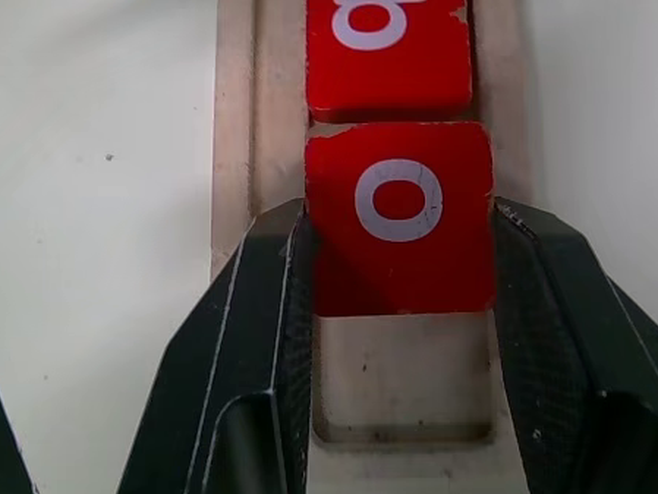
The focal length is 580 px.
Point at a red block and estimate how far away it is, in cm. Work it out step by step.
Pixel: (400, 194)
Edges: (396, 124), (403, 313)
Size in the image = sqrt((403 - 396)**2 + (313 - 124)**2) = 189 px
True size ~ 3.1 cm
Distance = focal length * true size / size in the image = 580 * 3.1 / 189 = 9.5 cm
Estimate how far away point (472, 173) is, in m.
0.096
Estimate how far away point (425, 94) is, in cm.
11.1
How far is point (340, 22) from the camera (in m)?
0.113
